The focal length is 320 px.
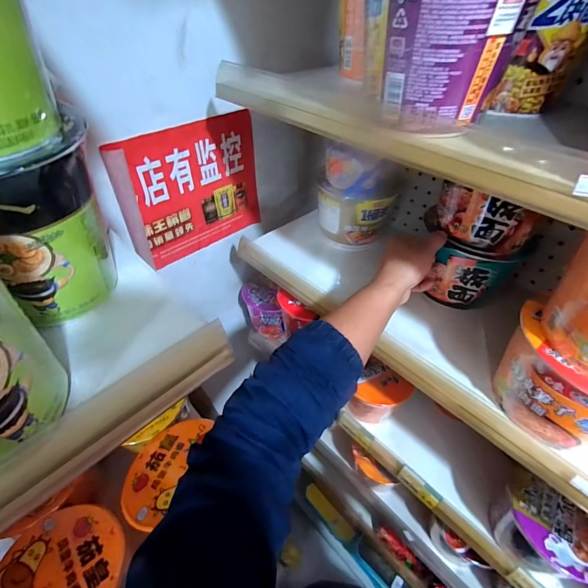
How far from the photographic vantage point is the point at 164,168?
1.574 feet

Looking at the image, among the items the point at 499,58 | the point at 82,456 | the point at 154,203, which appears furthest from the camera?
the point at 154,203

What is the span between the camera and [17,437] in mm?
151

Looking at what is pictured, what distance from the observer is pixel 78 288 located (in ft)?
0.710

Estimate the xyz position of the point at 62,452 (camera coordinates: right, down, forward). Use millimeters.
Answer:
(-120, 82, 168)

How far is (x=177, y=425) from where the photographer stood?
0.469 m

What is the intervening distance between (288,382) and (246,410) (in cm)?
4.6

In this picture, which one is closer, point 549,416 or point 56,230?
point 56,230

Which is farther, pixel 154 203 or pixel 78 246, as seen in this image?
pixel 154 203

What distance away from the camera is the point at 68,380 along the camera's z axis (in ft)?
0.640

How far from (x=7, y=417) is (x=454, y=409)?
16.02 inches

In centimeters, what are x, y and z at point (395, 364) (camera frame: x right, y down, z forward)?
(13.0, 9.0, 41.7)

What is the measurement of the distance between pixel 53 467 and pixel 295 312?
1.252ft

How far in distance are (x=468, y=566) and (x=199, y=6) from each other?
3.290 ft

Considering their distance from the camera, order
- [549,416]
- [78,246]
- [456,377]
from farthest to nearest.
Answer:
[456,377] > [549,416] > [78,246]

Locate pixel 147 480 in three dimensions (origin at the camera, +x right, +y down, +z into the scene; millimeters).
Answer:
(-182, 233, 404)

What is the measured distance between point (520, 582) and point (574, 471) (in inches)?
10.49

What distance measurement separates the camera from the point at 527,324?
1.050 feet

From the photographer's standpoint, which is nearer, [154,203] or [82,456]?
[82,456]

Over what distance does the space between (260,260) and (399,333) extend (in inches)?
10.15

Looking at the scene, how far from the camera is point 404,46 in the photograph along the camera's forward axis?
23.8cm

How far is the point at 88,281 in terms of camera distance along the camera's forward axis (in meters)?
0.220

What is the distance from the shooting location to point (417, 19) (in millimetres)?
223
